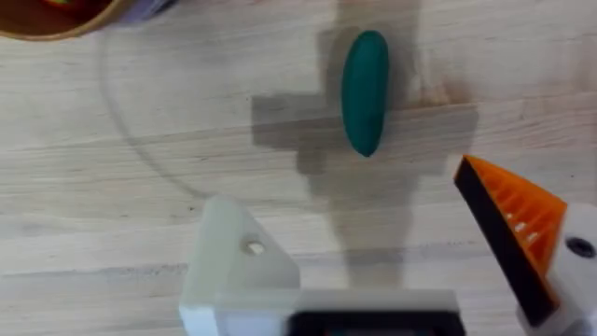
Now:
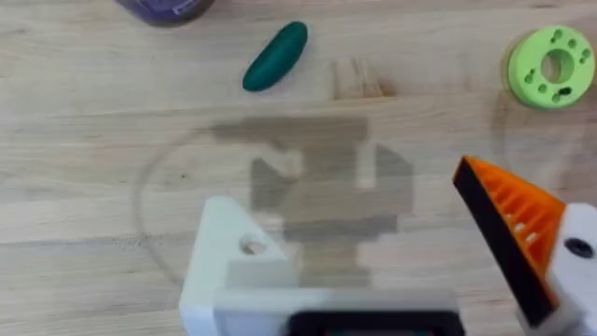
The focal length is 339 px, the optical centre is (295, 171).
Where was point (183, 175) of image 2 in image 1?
[191, 208]
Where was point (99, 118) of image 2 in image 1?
[77, 143]
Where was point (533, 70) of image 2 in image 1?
out of view
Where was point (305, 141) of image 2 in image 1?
[339, 164]
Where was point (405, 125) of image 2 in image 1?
[478, 139]
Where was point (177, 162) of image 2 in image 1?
[182, 193]
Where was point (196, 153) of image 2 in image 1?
[203, 182]
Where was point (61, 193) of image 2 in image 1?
[60, 229]
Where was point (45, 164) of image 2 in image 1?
[33, 198]
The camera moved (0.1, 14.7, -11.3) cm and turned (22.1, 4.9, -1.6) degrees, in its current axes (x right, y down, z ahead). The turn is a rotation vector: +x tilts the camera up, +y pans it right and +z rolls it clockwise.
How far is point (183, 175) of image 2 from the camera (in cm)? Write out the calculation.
Match in image 1: (191, 208)
Lens distortion: small
Without the rotation = (191, 208) rotated by (-22.1, -4.9, 1.6) degrees = (139, 354)
Shift in y = 354 − 175 = 179 px
Pixels from centre = 354 − 171 = 183 px
Depth = (focal length × move down − pixels from centre × move ahead) ÷ shift = (339 × 14.7 − 183 × (-11.3)) ÷ 179 = (4983.3 − (-2067.9)) ÷ 179 = 7051.2 ÷ 179 = 39.4 cm
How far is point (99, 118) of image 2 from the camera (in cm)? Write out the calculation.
Match in image 1: (77, 143)
Lens distortion: small
Without the rotation = (77, 143) rotated by (-22.1, -4.9, 1.6) degrees = (22, 272)
Shift in y = 272 − 118 = 154 px
Pixels from centre = 272 − 171 = 101 px
Depth = (focal length × move down − pixels from centre × move ahead) ÷ shift = (339 × 14.7 − 101 × (-11.3)) ÷ 154 = (4983.3 − (-1141.3)) ÷ 154 = 6124.6 ÷ 154 = 39.8 cm
